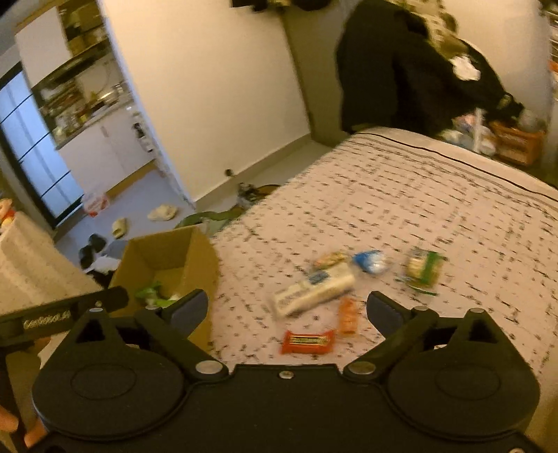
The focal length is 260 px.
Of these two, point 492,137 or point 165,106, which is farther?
point 165,106

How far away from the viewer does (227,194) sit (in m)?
1.47

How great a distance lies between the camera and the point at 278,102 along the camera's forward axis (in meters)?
1.43

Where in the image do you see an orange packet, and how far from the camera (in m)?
[349, 315], 0.294 m

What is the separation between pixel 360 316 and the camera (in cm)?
30.8

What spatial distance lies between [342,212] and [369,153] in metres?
0.20

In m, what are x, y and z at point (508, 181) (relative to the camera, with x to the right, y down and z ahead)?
(0.438, -0.094, 0.367)

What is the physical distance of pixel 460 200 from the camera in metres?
0.38

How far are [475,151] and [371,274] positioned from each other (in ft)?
1.43

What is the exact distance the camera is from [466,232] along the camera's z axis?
335 mm

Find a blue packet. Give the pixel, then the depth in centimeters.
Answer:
(371, 261), 33.5 centimeters

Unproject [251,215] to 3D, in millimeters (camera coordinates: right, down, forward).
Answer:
(-69, -26, 512)

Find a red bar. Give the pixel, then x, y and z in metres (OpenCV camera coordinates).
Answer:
(307,342), at (0.025, 0.136, 0.291)

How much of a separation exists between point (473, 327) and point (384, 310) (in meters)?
0.04

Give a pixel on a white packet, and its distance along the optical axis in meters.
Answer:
(313, 294), 0.324 meters

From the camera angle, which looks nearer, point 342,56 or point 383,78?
point 383,78

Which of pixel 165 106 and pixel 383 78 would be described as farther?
pixel 165 106

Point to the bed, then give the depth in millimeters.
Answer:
[418,195], 421 millimeters

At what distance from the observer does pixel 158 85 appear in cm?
99.4

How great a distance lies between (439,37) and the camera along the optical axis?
16.88 inches

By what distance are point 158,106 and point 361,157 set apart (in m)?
1.02

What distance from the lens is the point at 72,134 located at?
1.58 metres

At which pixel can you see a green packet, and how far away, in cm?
(423, 269), 30.2 cm
